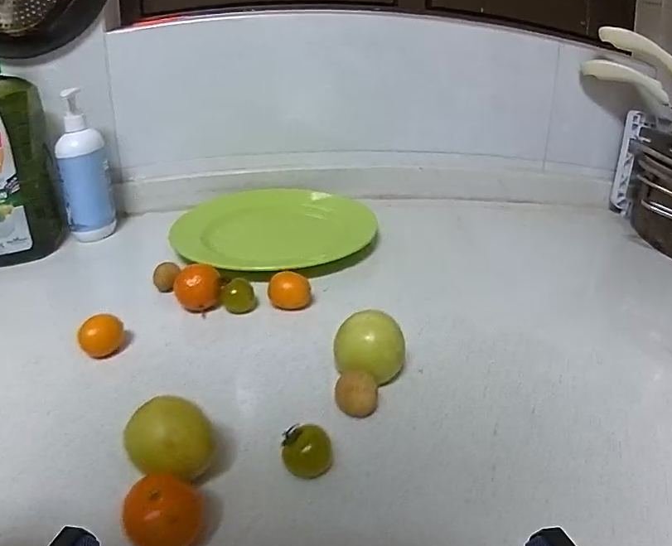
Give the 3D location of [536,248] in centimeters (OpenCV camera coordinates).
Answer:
(23.9, -3.7, 58.2)

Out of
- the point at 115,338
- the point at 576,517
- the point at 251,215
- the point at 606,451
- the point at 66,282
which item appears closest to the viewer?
the point at 576,517

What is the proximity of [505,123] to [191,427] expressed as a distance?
2.004ft

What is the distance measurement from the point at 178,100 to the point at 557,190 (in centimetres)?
54.8

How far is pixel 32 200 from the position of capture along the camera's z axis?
0.516m

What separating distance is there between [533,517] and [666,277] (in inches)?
17.52

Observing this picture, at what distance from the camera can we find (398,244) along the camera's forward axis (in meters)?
0.567

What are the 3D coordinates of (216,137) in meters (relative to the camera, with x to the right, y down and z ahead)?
(-0.152, -0.181, 0.643)

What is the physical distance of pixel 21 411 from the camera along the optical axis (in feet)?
1.030

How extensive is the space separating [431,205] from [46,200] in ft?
1.601

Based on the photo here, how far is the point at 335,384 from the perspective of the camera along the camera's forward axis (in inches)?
13.78

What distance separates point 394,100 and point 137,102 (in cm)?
32.8

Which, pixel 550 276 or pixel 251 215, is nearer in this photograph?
pixel 550 276

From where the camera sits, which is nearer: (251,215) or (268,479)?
(268,479)

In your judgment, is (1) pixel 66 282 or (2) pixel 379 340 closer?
(2) pixel 379 340

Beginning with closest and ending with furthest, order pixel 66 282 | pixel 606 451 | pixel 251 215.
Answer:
pixel 606 451 → pixel 66 282 → pixel 251 215

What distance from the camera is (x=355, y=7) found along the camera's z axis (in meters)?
0.648

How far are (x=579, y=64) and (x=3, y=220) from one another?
2.573 ft

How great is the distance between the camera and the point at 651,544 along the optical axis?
8.87 inches

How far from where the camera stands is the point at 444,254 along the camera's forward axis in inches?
21.46

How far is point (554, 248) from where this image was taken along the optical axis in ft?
1.912

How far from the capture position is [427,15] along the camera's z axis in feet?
2.167

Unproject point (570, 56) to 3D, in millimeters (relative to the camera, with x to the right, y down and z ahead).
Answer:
(335, -329, 642)
